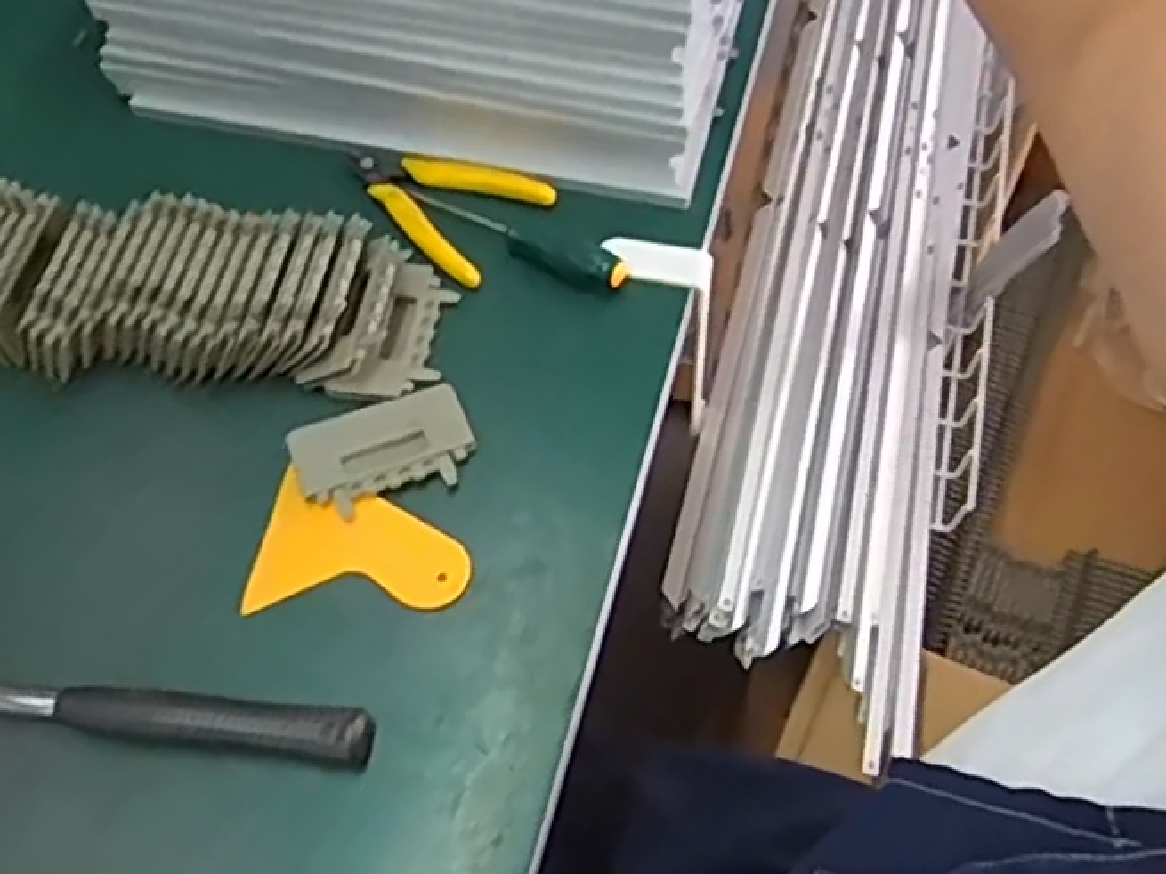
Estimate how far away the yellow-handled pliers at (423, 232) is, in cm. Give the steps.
Opposite edges: (351, 159), (482, 281)
True size parallel to the image plane ≈ 10.1 cm
Size in pixels = √((482 - 351)² + (281 - 159)²) = 179 px
Focal length ≈ 1060 px
Depth = focal length × true size / size in pixels = 1060 × 10.1 / 179 = 59.8 cm
